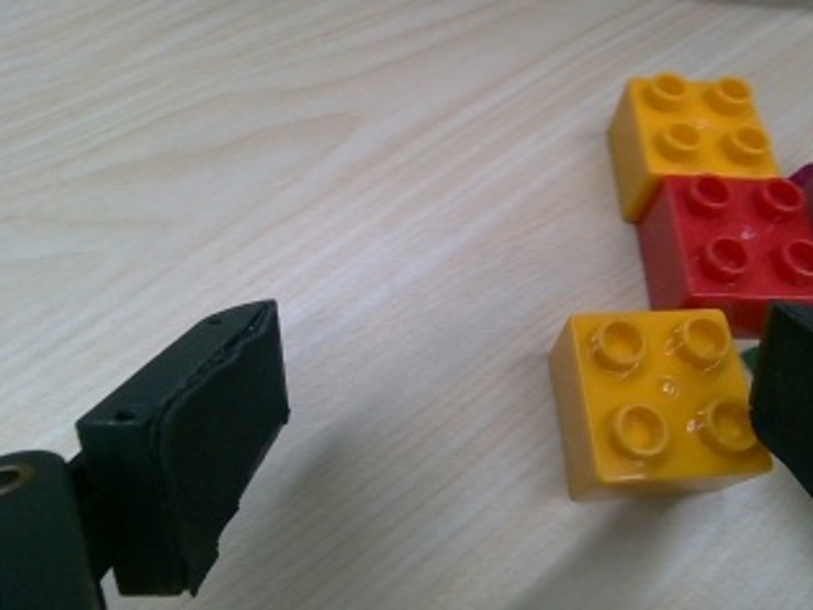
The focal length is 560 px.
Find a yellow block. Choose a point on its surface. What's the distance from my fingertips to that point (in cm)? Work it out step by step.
Where the fingertips would meet: at (515, 338), depth ~ 11.4 cm
Yellow block: at (647, 371), depth ~ 10.3 cm
Forward = object depth - fingertip depth = 10.3 - 11.4 = -1.1 cm
Right of the fingertips ~ 2.4 cm
Down from the fingertips ~ 0.6 cm
Straight-line distance = sqrt(forward**2 + right**2 + down**2) = sqrt((-1.1)**2 + 2.4**2 + 0.6**2) = 2.7 cm
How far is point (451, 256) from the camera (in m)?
0.135
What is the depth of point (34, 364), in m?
0.115
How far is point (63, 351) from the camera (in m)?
0.116
